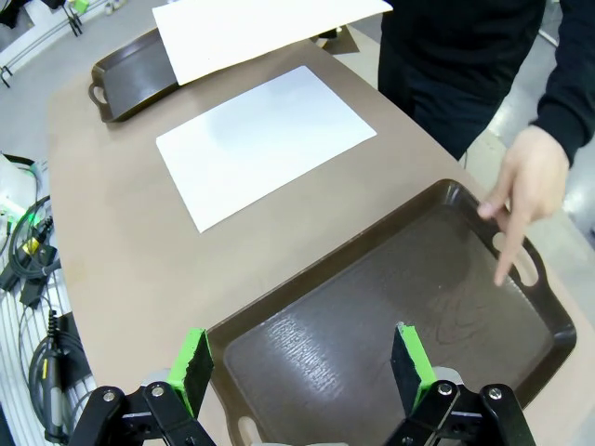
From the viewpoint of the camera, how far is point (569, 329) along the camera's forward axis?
318 mm

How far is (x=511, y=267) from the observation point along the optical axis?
1.228 feet

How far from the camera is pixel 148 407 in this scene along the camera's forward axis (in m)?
0.084

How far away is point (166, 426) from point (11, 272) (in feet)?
2.663

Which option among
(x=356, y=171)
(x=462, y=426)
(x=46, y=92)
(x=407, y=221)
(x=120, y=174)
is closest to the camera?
(x=462, y=426)

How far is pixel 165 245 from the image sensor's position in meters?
0.438

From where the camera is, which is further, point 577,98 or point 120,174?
point 120,174

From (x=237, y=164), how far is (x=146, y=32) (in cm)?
52.8

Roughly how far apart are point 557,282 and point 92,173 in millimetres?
763

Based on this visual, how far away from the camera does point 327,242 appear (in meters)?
0.420

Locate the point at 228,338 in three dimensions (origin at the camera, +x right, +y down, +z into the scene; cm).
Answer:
(-8.4, 12.1, 36.9)

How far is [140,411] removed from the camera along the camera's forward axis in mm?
83

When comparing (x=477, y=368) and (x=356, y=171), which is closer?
(x=477, y=368)

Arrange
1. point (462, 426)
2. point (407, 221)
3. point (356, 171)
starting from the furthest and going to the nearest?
point (356, 171)
point (407, 221)
point (462, 426)

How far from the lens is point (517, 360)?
32.8 centimetres

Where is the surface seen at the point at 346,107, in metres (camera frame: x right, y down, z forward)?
(0.073, -0.206, 0.519)

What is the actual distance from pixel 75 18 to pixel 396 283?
4815 mm

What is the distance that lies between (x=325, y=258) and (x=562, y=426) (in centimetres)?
38.5

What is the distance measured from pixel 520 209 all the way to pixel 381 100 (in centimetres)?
32.9

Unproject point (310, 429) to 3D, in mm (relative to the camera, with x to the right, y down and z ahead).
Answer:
(10, 214, 324)

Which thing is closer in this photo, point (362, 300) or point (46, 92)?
point (362, 300)

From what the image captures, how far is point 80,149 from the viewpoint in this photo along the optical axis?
0.553 m

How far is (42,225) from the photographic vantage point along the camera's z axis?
2.095 ft
